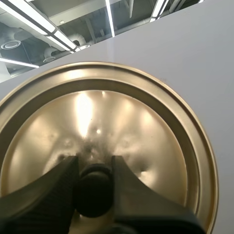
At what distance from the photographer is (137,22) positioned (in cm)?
209.5

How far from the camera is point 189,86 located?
0.342 meters

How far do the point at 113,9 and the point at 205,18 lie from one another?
187.6 cm

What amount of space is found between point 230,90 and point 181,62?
10.0 cm

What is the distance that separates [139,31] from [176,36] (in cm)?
7.0

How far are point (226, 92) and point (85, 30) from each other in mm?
1839

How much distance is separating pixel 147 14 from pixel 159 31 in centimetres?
200.3

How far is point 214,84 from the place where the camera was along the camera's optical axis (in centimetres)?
34.0

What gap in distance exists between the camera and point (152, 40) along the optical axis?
358 mm

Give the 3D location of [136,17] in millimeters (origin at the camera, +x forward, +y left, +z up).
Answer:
(2078, -217, 1097)

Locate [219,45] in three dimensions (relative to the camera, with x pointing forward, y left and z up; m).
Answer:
(0.351, -0.190, 0.133)

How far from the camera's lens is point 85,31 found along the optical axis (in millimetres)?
1901

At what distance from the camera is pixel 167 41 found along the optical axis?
35.7cm

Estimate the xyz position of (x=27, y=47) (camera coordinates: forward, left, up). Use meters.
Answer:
(1.932, 0.930, 0.724)

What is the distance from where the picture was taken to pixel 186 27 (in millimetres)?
362

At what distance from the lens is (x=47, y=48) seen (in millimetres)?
1996

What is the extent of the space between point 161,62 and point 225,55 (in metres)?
0.118

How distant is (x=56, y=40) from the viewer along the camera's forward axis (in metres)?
1.394
